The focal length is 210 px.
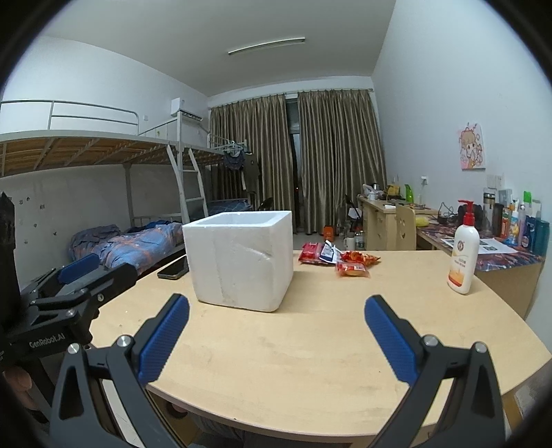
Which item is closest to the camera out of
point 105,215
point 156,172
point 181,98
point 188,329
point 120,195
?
point 188,329

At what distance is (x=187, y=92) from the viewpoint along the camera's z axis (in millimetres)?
3054

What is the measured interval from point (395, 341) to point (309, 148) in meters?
3.808

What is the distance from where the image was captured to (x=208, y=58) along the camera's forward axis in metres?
2.318

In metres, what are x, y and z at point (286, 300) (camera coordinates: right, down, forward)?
(0.020, 0.128, 0.400)

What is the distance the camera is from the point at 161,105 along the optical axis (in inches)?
99.60

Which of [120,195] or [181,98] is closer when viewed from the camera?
[120,195]

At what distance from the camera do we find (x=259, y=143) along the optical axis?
3706 millimetres

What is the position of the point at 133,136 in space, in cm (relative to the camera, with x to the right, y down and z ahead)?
(-115.0, -79.4, 128.0)

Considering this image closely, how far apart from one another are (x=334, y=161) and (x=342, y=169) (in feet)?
0.667

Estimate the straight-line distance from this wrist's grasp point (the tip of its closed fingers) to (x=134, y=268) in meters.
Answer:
0.107

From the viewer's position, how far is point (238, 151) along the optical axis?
2.932m

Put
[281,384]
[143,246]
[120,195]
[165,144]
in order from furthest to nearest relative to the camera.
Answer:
[120,195] > [165,144] > [143,246] > [281,384]

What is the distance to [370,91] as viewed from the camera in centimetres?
297.7

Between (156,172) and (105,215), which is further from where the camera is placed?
(156,172)

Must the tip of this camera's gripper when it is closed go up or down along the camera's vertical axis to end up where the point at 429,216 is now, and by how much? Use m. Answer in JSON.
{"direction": "up", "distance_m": 0.160}

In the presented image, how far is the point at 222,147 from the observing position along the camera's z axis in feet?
9.611

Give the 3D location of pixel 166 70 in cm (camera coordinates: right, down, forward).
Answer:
(-181.8, -271.6, 232.1)

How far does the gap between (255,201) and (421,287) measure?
3743mm

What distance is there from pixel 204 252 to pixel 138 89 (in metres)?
3.277

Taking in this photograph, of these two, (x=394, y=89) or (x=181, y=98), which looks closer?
(x=394, y=89)

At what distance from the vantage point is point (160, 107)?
2.519m

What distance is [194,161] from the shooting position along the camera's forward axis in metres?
2.069

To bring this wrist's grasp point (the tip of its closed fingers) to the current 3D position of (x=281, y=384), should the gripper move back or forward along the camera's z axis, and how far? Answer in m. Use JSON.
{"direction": "forward", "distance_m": 0.075}

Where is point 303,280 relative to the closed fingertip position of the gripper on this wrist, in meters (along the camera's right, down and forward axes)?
(0.062, 0.070, 0.354)

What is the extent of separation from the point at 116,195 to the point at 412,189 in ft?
11.708

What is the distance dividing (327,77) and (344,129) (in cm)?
116.5
